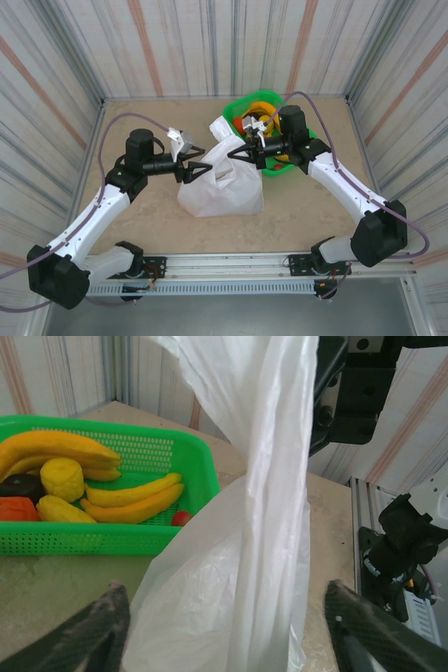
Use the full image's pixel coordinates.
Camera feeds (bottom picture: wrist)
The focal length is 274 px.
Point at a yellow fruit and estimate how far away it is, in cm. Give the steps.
Position in the image: (62, 476)
Endpoints: (62, 457), (62, 498)
Apparent size = 498 - 457 = 41 px
True size ~ 6.6 cm
Distance = focal length * true size / apparent size = 274 * 6.6 / 41 = 44.1 cm
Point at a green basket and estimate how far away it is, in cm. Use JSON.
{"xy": [85, 539], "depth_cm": 35.5}
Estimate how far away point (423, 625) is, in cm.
43.5
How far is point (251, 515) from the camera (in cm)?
9.1
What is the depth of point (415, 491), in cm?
40.9
